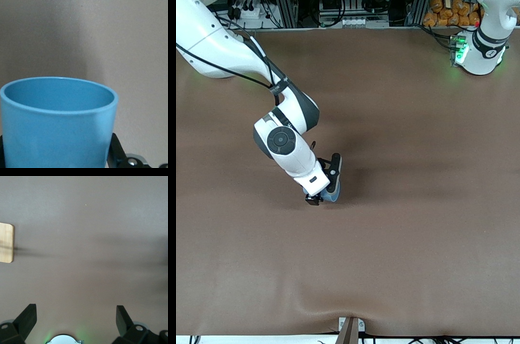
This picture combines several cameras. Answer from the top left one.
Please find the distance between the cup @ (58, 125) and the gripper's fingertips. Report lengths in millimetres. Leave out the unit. 68
